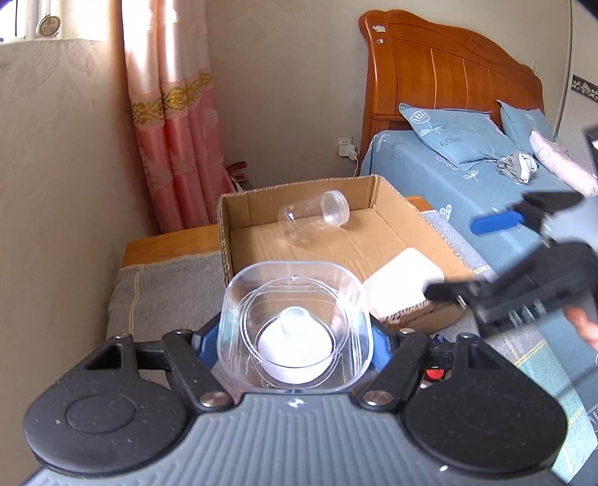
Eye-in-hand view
In terms of depth, which comes first from the camera: the spot at [392, 144] or the spot at [309, 143]? The spot at [392, 144].
distance from camera to the spot at [136, 312] (cm)? No need to be exact. 30cm.
Where along the depth axis is the spot at [364, 340], counting from the camera (cm)? No need to be exact. 12cm.
how far away is the spot at [394, 100] from the camera in this shot
Report lengths in cm. No need to be exact. 109cm.
Camera distance of the spot at [223, 29] (cm)? No need to be exact. 85cm.
In this photo, does the spot at [265, 166] lie less than 80cm from the point the shot was taken from? Nope.
Say how far the spot at [136, 312] is from the spot at [265, 166]. Report lengths in cm. No need to be exact. 115cm.
